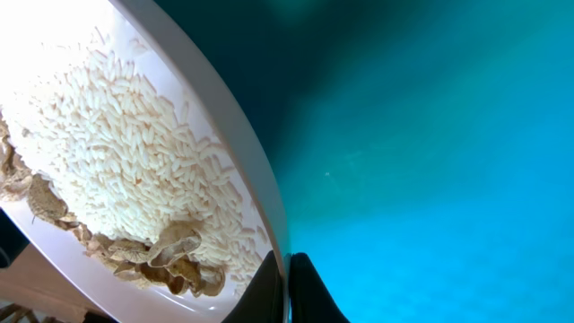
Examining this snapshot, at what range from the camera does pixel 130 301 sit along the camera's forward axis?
15.0cm

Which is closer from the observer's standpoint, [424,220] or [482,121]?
[482,121]

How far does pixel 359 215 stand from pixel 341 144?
4.3cm

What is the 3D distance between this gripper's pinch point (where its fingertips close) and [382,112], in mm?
70

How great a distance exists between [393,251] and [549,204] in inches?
2.79

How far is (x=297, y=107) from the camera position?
12.3cm

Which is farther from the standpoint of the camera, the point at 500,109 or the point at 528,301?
the point at 528,301

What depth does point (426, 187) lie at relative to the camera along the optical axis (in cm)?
13.1

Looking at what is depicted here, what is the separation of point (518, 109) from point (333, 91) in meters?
0.067

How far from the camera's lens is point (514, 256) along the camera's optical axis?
0.140 m

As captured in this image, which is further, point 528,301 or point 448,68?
point 528,301

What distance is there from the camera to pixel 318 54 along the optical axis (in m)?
0.109

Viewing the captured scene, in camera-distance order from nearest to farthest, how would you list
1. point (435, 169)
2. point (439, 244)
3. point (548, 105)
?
point (548, 105), point (435, 169), point (439, 244)

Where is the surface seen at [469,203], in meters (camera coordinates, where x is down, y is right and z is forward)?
(0.018, 0.081, 0.130)

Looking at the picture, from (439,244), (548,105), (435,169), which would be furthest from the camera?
(439,244)

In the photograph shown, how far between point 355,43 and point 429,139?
0.049 m

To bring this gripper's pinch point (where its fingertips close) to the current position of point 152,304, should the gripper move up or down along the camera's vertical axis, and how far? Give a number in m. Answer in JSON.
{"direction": "down", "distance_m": 0.039}

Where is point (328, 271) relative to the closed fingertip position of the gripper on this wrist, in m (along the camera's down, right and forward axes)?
(0.033, 0.026, 0.083)

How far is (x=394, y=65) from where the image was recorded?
10.6 centimetres

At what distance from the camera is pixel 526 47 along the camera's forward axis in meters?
0.093

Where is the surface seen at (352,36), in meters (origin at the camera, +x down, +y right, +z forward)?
(-0.045, 0.023, 0.104)

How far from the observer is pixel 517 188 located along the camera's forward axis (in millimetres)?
121

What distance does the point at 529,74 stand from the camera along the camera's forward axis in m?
0.098

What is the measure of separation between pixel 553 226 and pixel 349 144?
9.6 cm

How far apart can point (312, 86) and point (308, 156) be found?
3.4 centimetres

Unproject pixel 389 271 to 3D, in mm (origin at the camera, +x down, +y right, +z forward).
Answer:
(63, 58, 167)

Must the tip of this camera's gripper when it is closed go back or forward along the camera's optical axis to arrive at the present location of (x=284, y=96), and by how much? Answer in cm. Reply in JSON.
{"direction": "forward", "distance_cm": 2.7}
